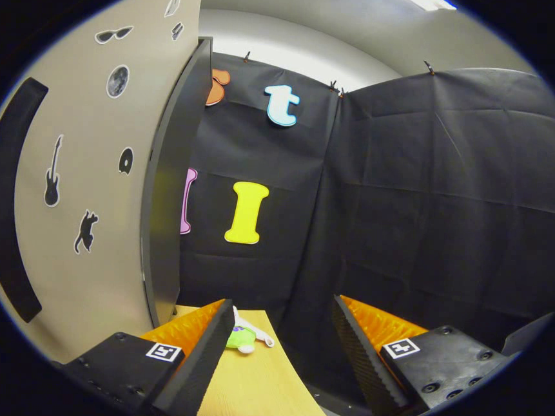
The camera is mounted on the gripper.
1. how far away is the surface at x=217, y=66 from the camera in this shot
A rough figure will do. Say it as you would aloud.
seventy-three centimetres
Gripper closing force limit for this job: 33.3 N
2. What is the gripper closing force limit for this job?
33.3 N
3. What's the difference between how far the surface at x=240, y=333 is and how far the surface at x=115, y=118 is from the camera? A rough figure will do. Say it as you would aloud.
thirty centimetres
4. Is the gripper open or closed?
The gripper is open.
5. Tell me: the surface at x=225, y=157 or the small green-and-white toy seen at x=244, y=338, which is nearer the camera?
the small green-and-white toy seen at x=244, y=338
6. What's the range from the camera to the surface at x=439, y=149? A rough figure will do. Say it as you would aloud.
fifty-two centimetres
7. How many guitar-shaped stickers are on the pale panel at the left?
One
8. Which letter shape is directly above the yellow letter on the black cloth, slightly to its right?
The light blue and white t
